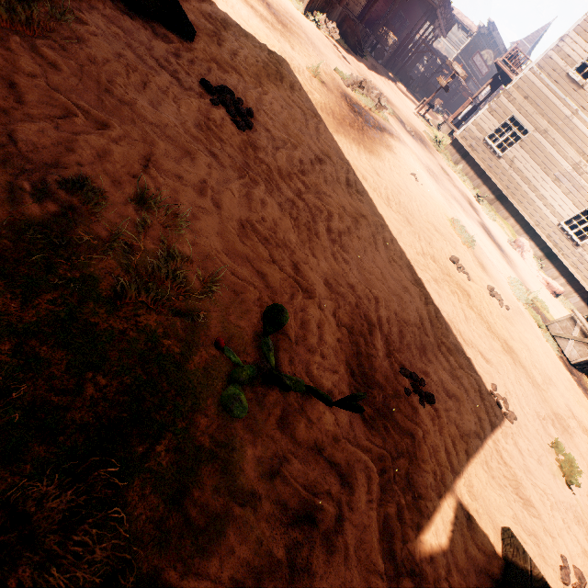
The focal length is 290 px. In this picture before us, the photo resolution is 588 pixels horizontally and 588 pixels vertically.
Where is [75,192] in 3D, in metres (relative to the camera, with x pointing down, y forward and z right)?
(-0.59, 1.71, -1.27)

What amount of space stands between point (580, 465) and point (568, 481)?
3.35ft

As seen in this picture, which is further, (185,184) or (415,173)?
(415,173)

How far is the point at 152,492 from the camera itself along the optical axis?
1202 mm

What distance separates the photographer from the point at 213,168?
265 cm

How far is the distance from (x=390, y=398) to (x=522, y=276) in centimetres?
1174

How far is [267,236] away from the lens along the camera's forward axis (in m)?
2.65

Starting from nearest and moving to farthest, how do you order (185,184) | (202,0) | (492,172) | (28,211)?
1. (28,211)
2. (185,184)
3. (202,0)
4. (492,172)

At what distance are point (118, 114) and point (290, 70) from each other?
6168 mm

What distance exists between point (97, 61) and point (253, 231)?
189cm

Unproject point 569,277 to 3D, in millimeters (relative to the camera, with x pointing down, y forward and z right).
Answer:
(-829, 15156, 14185)

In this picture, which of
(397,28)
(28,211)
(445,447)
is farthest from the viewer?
(397,28)

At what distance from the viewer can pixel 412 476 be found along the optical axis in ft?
7.46

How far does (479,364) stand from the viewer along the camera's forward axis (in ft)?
14.6

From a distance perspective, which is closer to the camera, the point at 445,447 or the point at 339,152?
the point at 445,447

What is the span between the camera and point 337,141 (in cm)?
610

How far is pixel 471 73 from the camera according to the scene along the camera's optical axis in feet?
124

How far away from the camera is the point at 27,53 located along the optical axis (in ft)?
6.72

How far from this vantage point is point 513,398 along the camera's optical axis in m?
4.48

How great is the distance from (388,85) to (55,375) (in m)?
23.2

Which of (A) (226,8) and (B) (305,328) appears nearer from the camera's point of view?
(B) (305,328)

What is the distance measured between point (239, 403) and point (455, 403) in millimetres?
3129

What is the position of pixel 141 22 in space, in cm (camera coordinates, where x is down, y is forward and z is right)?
(-350, 379, -197)
